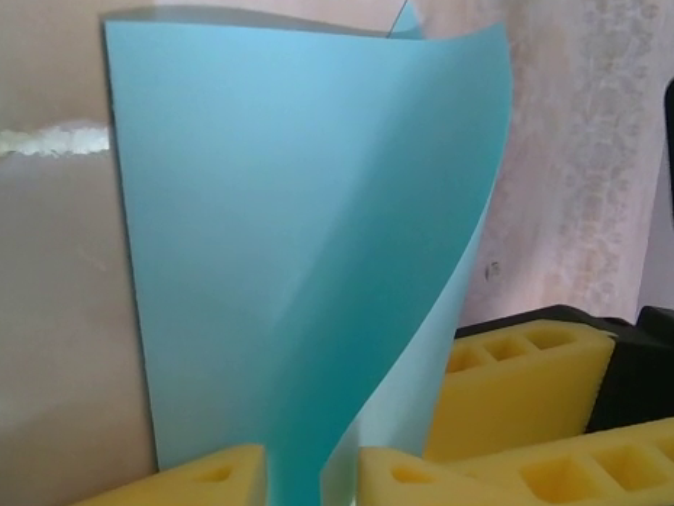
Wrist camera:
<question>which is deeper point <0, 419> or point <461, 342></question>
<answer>Point <461, 342>.</answer>
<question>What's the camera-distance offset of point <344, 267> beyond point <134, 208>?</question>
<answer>1.3 in.</answer>
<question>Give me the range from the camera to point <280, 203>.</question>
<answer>3.7 in.</answer>
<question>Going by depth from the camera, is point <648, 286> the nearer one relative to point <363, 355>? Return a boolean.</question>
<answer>False</answer>
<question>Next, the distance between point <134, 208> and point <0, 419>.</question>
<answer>1.1 in.</answer>
